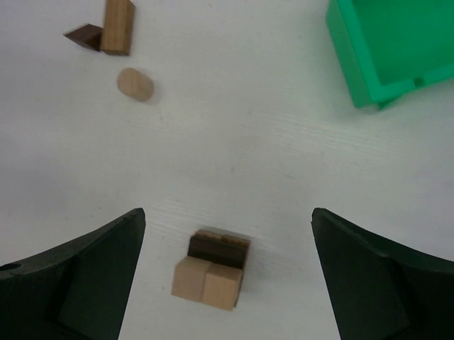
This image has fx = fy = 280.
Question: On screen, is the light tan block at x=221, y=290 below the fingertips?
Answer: yes

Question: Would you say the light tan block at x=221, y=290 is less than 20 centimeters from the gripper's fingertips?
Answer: yes

